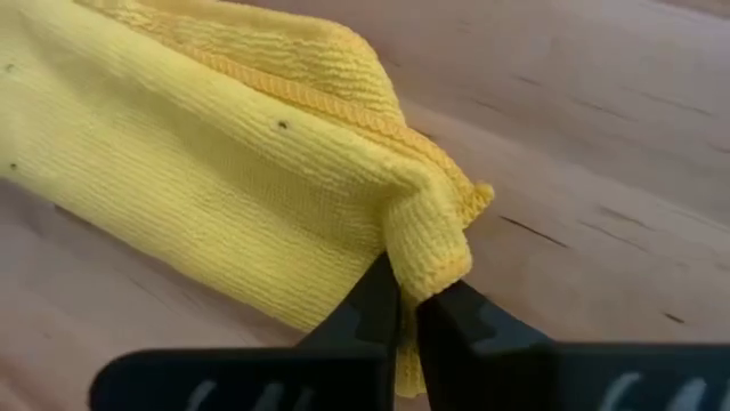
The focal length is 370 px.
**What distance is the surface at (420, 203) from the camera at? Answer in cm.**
9.3 centimeters

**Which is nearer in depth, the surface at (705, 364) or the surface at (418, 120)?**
the surface at (705, 364)

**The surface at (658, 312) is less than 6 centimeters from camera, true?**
no

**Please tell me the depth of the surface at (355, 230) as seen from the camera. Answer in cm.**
10.6 centimeters

